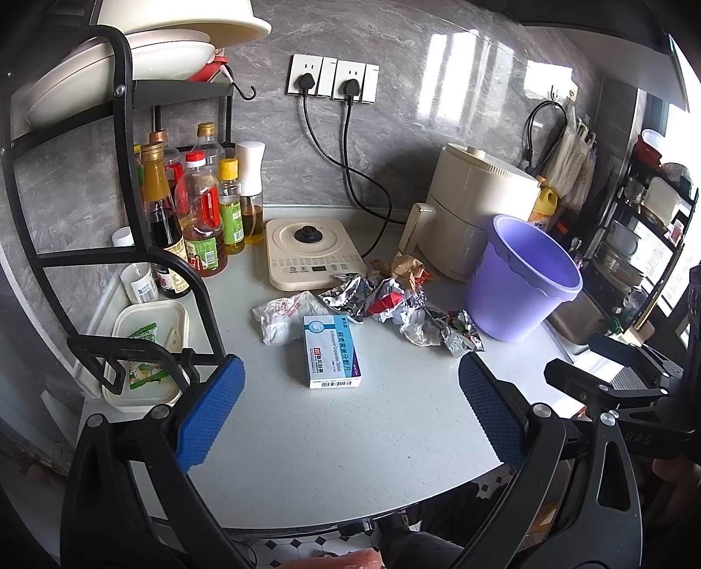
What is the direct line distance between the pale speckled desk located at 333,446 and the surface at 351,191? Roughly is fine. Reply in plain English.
My estimate is 528 millimetres.
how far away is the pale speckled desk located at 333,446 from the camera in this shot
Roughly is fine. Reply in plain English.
Depth: 272 millimetres.
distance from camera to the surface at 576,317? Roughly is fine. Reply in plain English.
Roughly 537 millimetres from the viewpoint.
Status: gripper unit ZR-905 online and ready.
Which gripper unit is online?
The gripper unit online is ZR-905.
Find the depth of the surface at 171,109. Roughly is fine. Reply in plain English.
Roughly 381 millimetres.
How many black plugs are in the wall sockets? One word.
Two
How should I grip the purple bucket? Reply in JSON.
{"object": "purple bucket", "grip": "pinch the rim", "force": "gentle", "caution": "keep it upright in case something is inside"}
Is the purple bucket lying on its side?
No, it's upright.
